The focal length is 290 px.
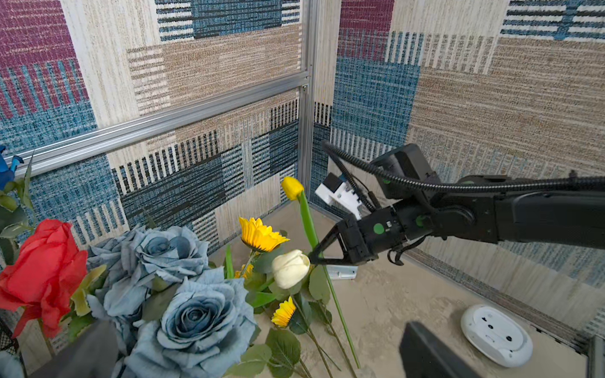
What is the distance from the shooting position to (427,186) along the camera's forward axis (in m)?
0.396

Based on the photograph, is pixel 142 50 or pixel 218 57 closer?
pixel 142 50

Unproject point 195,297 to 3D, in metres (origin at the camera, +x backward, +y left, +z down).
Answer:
(-0.220, 0.085, 0.079)

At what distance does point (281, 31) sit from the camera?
69.8cm

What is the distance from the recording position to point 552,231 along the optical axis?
0.333m

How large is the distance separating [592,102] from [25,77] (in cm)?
86.6

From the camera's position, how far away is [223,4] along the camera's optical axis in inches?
21.57

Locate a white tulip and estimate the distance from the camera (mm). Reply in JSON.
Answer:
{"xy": [290, 268], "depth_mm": 327}

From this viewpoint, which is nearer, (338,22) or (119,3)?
(119,3)

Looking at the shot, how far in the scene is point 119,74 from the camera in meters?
0.446

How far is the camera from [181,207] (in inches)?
25.86

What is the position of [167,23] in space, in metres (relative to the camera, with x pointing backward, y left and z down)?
(-0.475, 0.244, -0.279)

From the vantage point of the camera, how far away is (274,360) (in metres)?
0.553

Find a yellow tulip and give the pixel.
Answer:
(292, 187)

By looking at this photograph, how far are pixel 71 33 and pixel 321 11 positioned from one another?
57.0cm

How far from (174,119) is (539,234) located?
563 millimetres

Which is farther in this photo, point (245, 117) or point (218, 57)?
point (245, 117)

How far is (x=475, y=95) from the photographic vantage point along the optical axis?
0.603m

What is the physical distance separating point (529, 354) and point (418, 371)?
2.130 feet
